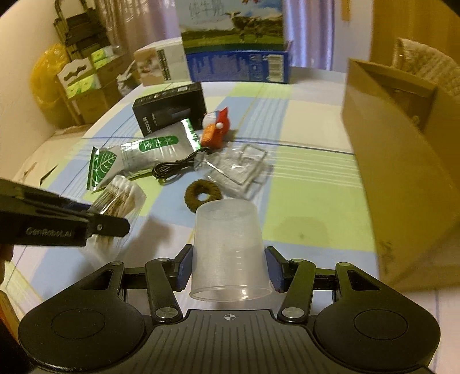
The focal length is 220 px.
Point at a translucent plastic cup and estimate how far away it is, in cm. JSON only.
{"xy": [228, 250], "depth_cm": 12.4}
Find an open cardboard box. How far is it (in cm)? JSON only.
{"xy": [402, 172], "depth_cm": 14.4}
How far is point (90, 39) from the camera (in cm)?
118.2
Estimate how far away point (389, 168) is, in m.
0.17
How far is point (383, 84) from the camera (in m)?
0.28
